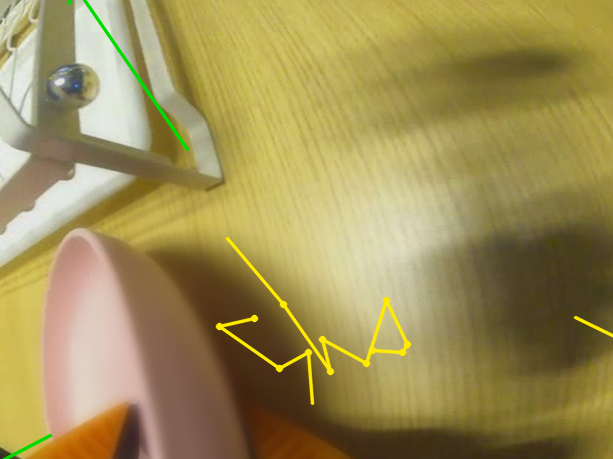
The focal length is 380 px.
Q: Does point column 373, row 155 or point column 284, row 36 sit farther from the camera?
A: point column 284, row 36
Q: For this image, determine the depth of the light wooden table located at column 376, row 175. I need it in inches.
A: 5.0
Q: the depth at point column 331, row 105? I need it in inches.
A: 5.5
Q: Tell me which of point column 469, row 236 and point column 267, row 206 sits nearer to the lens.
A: point column 469, row 236
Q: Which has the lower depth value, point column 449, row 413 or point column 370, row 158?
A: point column 449, row 413
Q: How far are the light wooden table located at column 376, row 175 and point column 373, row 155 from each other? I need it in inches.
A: 0.3
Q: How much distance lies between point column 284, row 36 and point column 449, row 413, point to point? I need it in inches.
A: 7.0
